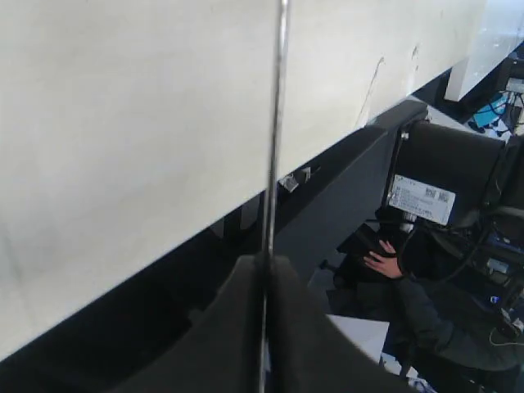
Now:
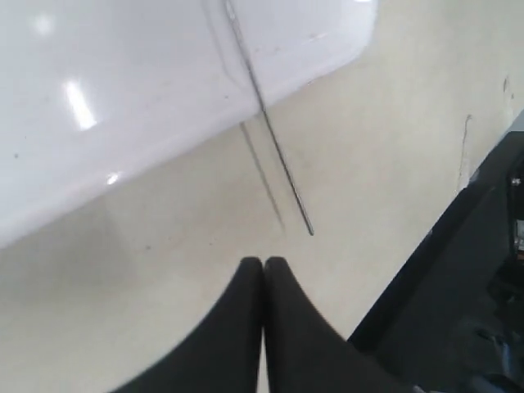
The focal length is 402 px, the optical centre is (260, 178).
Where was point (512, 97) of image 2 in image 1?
[416, 68]
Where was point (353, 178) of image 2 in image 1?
[272, 41]
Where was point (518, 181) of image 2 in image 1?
[407, 136]
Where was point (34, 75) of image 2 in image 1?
out of view
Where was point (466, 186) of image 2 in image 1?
[363, 126]
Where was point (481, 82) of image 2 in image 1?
[399, 32]
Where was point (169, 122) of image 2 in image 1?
out of view
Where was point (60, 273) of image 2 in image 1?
out of view
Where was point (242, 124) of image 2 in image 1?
out of view
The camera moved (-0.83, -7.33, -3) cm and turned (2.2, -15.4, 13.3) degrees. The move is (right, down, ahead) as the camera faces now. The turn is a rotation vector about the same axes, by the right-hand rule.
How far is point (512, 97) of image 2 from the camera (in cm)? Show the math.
Match in image 1: (416, 68)
Lens distortion: small
Without the rotation = (416, 68) rotated by (-2.2, 15.4, -13.3) degrees = (520, 19)
Shift in y = 19 - 97 = -78 px
Pixels from centre = 19 - 178 = -159 px
Depth = (focal length * move down - pixels from centre * move ahead) / shift = (402 * (-7.33) - (-159) * (-3)) / (-78) = (-2946.66 - 477) / (-78) = -3423.66 / (-78) = 43.9 cm
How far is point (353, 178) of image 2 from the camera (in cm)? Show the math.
Match in image 1: (272, 41)
Lens distortion: small
Without the rotation = (272, 41) rotated by (-2.2, 15.4, -13.3) degrees = (350, 42)
Shift in y = 42 - 178 = -136 px
Pixels from centre = 42 - 178 = -136 px
Depth = (focal length * move down - pixels from centre * move ahead) / shift = (402 * (-7.33) - (-136) * (-3)) / (-136) = (-2946.66 - 408) / (-136) = -3354.66 / (-136) = 24.7 cm
